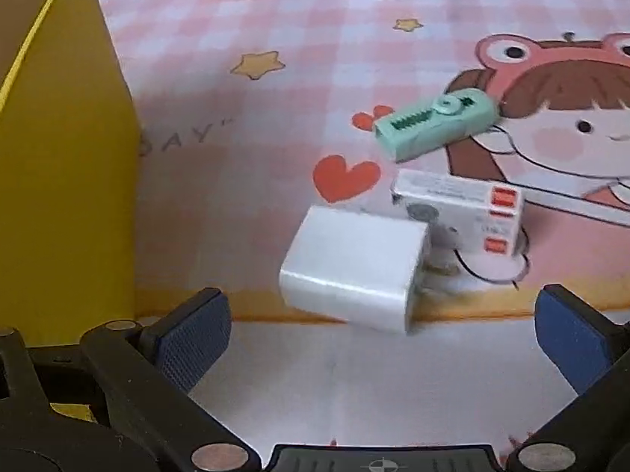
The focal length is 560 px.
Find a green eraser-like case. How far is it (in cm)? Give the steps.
Position in the image: (433, 123)
Opposite edges: (429, 103), (446, 146)
Size in pixels = √((446 - 429)² + (146 - 103)²) = 46 px
True size ≈ 2.5 cm
Depth = focal length · true size / size in pixels = 560 · 2.5 / 46 = 30.4 cm
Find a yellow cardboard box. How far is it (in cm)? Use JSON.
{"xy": [34, 168], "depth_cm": 15.0}
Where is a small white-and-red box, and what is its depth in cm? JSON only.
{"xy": [459, 213], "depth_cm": 22.4}
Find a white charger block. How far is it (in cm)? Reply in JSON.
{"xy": [355, 276], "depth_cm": 20.2}
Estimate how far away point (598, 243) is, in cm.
23.9
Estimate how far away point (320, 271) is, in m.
0.20
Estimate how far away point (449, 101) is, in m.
0.29
